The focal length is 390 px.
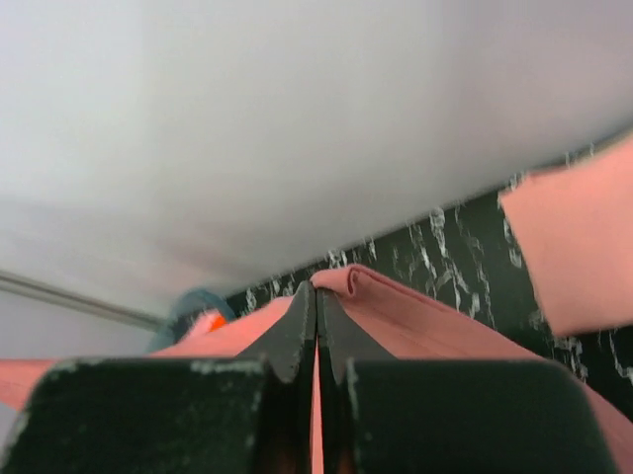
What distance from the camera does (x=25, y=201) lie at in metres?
0.58

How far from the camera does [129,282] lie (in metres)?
0.84

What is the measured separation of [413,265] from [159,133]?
1.482 ft

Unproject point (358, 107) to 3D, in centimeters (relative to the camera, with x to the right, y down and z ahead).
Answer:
(4.7, -16.6, 47.8)

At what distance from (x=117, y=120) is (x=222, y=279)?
0.47 metres

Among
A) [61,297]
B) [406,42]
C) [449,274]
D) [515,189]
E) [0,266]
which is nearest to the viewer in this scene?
[406,42]

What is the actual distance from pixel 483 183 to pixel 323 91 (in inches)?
13.09

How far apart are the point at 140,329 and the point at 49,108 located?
0.69 m

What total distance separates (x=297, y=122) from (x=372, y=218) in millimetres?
268

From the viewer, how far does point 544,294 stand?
479 mm

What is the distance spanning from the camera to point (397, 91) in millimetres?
462

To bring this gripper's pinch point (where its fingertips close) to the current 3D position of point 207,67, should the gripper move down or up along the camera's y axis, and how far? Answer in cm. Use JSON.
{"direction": "up", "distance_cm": 20.7}

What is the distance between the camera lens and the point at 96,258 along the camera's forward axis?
2.421 feet

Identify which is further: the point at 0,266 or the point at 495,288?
the point at 0,266

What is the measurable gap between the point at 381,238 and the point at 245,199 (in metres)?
0.27

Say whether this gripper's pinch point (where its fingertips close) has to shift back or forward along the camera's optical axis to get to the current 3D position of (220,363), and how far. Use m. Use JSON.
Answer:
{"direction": "back", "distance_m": 0.115}

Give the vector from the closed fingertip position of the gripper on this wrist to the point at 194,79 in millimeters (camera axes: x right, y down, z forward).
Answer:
(-138, -199, 277)

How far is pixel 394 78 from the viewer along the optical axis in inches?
17.58

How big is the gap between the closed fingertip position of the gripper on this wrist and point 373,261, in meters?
0.59

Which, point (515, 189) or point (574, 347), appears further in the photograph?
point (515, 189)

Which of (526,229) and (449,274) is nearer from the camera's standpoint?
(526,229)

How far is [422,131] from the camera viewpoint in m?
0.53

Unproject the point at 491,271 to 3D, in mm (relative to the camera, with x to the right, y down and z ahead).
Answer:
(264, 46, 597)

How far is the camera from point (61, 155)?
50.3cm

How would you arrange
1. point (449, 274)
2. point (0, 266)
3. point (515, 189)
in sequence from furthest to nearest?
point (0, 266)
point (449, 274)
point (515, 189)

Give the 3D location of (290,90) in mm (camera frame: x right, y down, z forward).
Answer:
(-35, -175, 448)

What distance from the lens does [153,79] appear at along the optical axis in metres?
0.42
